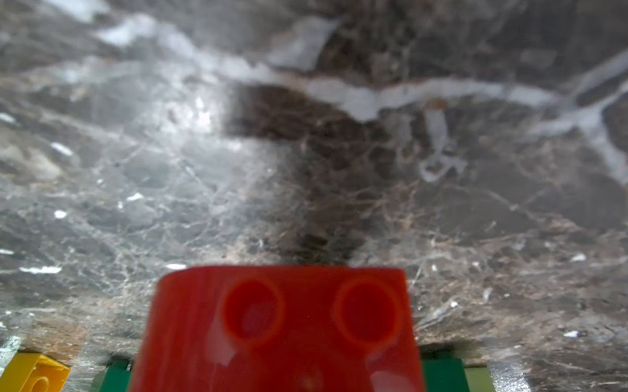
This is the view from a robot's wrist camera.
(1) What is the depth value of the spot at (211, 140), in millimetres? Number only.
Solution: 71
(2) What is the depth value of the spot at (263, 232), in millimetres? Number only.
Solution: 96
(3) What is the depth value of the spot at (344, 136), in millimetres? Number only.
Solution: 69
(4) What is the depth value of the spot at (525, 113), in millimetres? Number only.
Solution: 65
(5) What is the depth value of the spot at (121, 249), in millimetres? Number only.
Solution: 106
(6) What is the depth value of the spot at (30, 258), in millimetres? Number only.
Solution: 111
